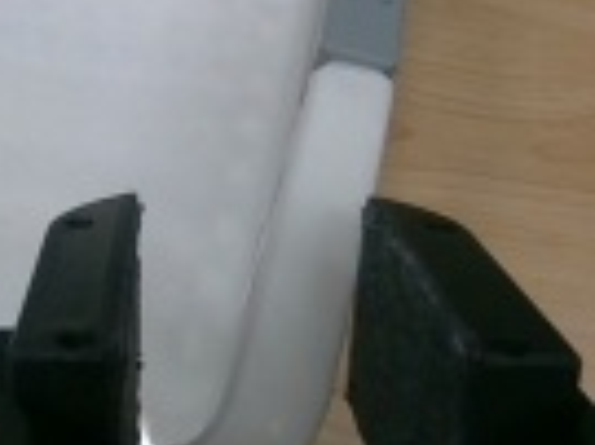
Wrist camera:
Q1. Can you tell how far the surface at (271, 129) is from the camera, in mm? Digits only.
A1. 225

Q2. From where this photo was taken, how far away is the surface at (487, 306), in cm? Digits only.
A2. 8.2

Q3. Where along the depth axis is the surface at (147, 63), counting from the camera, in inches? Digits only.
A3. 9.2

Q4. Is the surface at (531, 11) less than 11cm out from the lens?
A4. No

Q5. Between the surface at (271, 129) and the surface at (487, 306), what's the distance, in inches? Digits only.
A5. 5.8

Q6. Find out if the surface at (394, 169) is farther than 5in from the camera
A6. Yes

